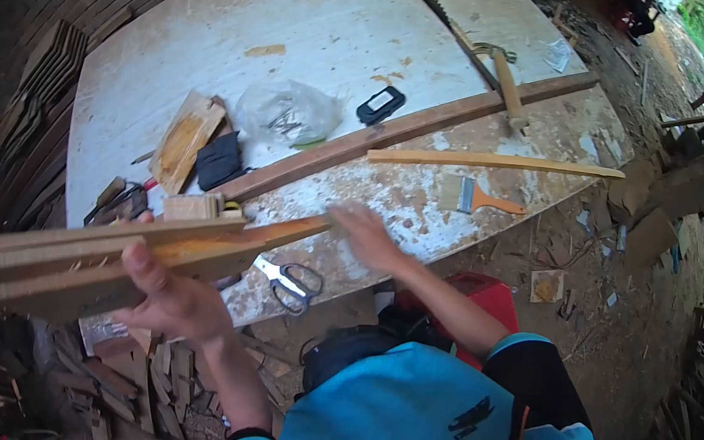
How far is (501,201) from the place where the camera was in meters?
0.526

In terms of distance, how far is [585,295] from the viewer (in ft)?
4.245

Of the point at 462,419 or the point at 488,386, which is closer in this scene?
the point at 462,419

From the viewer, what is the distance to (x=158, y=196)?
55.8 centimetres

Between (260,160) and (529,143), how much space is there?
2.003 feet

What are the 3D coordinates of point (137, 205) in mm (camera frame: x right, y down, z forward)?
(-506, -35, 542)

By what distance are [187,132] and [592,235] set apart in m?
2.138

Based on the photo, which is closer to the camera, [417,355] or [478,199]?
[417,355]

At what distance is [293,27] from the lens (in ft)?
2.106

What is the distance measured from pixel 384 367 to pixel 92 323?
83.9 cm

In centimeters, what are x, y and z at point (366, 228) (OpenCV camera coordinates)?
(2.3, 1.3, 45.0)

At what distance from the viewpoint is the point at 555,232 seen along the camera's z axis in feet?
4.319

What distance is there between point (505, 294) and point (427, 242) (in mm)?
431

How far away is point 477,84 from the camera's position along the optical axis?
58.3cm

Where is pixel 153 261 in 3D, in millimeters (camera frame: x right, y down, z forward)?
(-99, 21, 119)

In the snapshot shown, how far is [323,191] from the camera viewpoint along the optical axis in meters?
0.548

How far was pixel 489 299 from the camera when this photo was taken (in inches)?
28.69

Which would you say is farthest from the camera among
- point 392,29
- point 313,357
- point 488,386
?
point 392,29

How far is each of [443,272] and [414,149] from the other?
0.913 m

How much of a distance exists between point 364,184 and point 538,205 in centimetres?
38.4

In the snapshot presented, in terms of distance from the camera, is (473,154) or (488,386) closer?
(488,386)

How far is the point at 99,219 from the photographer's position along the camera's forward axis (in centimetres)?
56.9

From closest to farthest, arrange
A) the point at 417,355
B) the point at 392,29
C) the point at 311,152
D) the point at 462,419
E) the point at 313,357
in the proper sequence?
the point at 462,419
the point at 417,355
the point at 313,357
the point at 311,152
the point at 392,29
